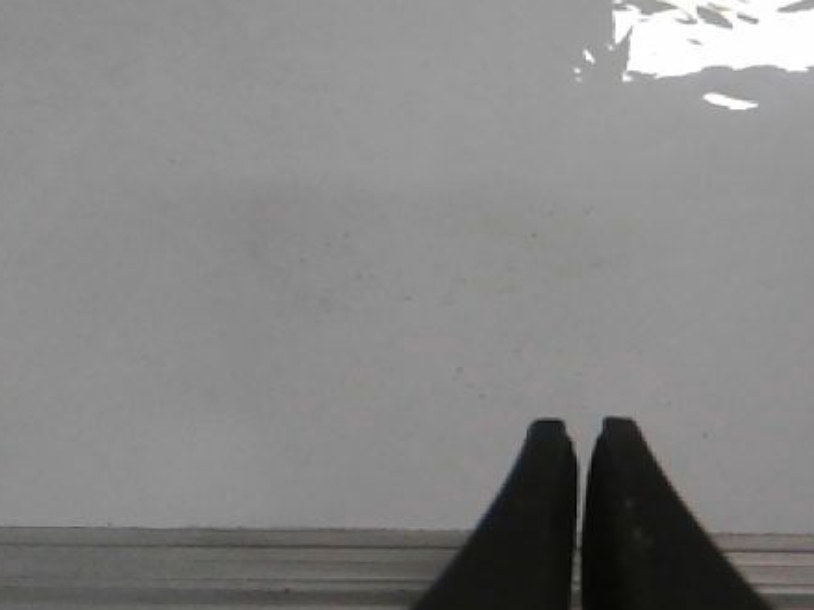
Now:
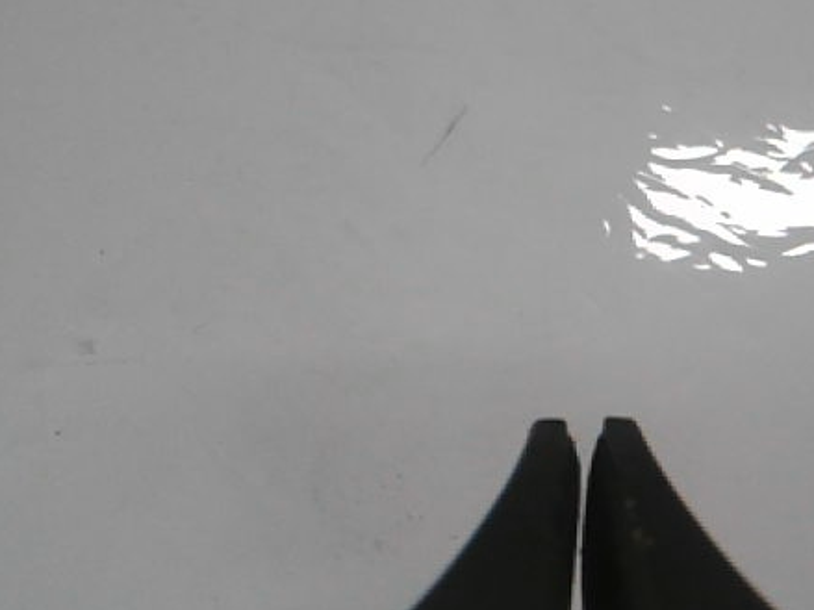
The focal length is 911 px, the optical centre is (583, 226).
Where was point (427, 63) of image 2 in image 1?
out of view
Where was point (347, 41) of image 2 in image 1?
out of view
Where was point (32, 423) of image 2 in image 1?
out of view
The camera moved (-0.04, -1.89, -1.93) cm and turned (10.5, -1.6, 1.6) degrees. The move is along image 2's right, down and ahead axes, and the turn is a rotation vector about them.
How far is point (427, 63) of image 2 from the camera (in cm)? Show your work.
In image 1: out of view, so can't triangulate
Depth ≈ 21.5 cm
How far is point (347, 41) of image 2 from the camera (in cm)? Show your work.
In image 1: out of view, so can't triangulate
Depth ≈ 21.8 cm
